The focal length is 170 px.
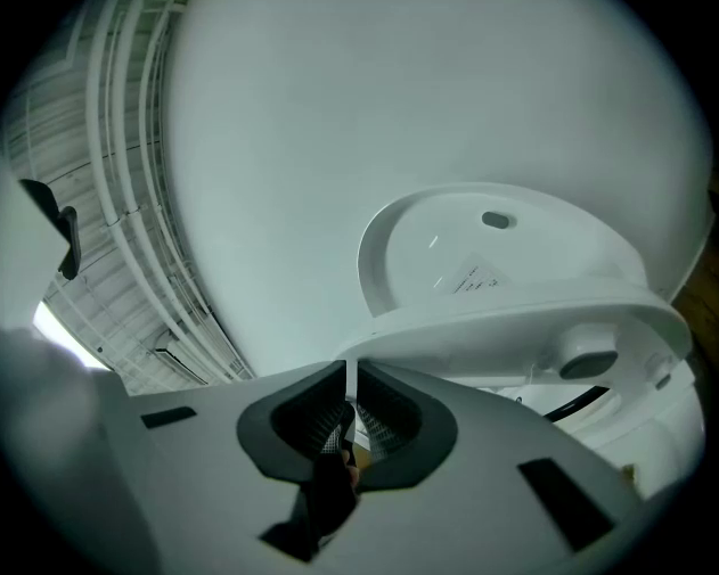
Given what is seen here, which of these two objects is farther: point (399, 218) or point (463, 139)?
point (399, 218)

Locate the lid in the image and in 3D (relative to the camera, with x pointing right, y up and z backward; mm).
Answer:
[495,239], at (192, 66, -204)

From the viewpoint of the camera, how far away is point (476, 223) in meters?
0.211

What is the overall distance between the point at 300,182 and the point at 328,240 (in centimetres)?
15.5

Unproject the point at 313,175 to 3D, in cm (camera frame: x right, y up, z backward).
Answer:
(-9.7, 24.2, -32.4)

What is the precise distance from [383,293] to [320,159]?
12.25 inches

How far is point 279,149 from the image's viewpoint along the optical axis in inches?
12.84

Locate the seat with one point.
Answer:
(506, 326)

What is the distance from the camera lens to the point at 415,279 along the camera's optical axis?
1.046 ft

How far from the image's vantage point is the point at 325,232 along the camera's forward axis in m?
0.387

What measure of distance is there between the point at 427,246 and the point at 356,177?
18.1cm

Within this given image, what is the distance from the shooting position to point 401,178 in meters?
0.247

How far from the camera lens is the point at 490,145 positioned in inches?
6.45

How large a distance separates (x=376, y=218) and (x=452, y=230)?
13.5 centimetres

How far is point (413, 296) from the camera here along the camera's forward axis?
13.24 inches

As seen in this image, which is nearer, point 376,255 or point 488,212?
point 488,212

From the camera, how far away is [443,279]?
0.282 meters

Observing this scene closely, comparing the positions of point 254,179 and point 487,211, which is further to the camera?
point 254,179

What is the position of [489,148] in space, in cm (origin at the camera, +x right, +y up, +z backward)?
(18.4, 19.3, -16.7)
